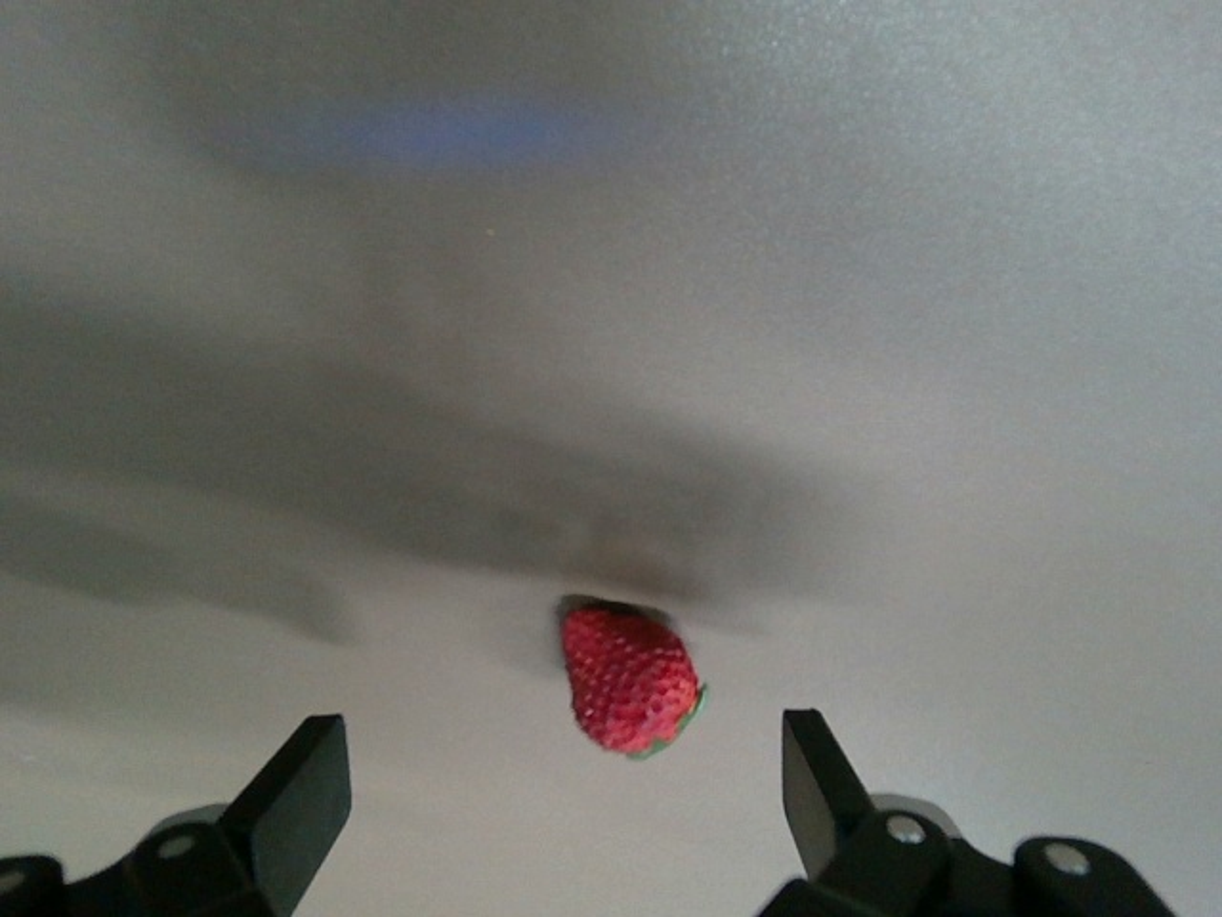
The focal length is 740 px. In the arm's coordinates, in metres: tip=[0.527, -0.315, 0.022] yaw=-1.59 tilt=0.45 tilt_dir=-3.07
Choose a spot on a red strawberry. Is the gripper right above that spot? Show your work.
Red strawberry: at (638, 692)
Spot straight below the gripper: (567, 669)
Error right in the image ~ 0.016 m
Error up in the image ~ 0.001 m
Image right, in the arm's axes = (cos(yaw), sin(yaw)) = (cos(-1.59), sin(-1.59)) = (-0.019, -1.000)
Image up, in the arm's axes = (-sin(yaw), cos(yaw)) = (1.000, -0.019)
Move = error right * image right + error up * image up = 0.016 * (-0.019, -1.000) + 0.001 * (1.000, -0.019) = (0.001, -0.016) m
New position = tip + move = (0.527, -0.315) + (0.001, -0.016) = (0.528, -0.331) m
Length of the move = sqrt(0.001**2 + (-0.016)**2) = 0.016 m
Lined up (within 0.02 m)? 0.016 < 0.02, so yes
